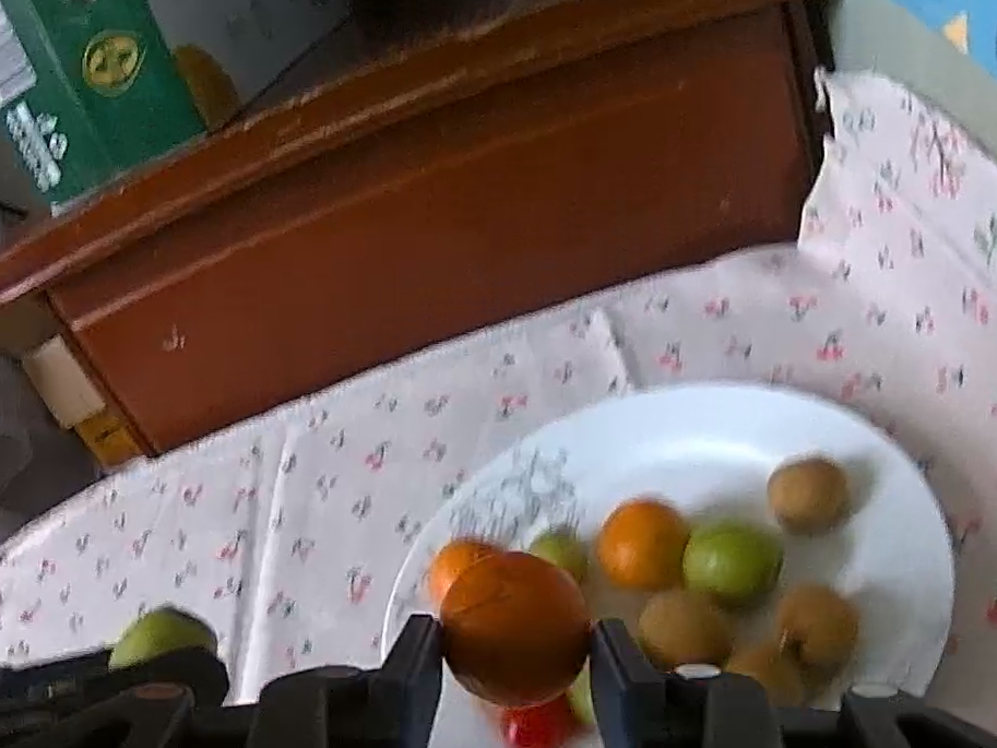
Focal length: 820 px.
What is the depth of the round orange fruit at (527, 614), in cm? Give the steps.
True size ≈ 2.7 cm
Edge pixels: (461, 684), (566, 574)
Size in pixels = √((566 - 461)² + (684 - 574)²) = 152 px
Depth = focal length · true size / size in pixels = 820 · 2.7 / 152 = 14.6 cm
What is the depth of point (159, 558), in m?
0.419
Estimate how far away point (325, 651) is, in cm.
32.9
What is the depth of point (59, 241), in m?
0.385
